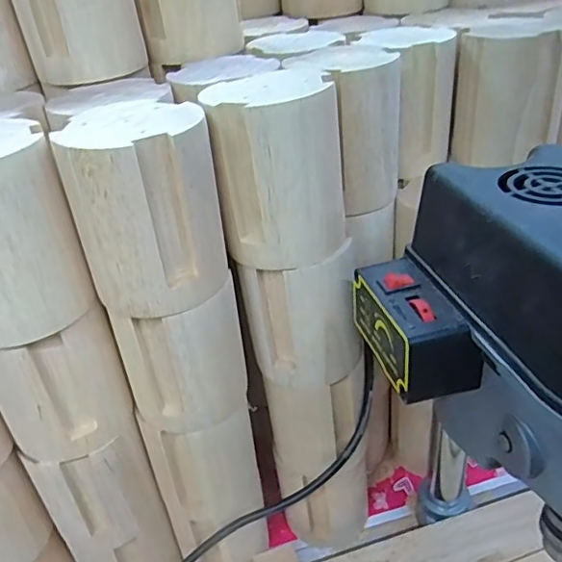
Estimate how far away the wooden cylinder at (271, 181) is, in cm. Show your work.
Edge pixels: (274, 70), (274, 270)
Actual size ≈ 12.2 cm
Size in pixels = 270 - 70 = 200 px
Focal length ≈ 540 px
Distance from the camera = focal length · actual size / size in pixels = 540 · 12.2 / 200 = 32.9 cm
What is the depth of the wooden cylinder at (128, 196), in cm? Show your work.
Edge pixels: (124, 110), (179, 314)
Actual size ≈ 11.8 cm
Size in pixels = √((179 - 124)² + (314 - 110)²) = 211 px
Distance from the camera = focal length · actual size / size in pixels = 540 · 11.8 / 211 = 30.2 cm
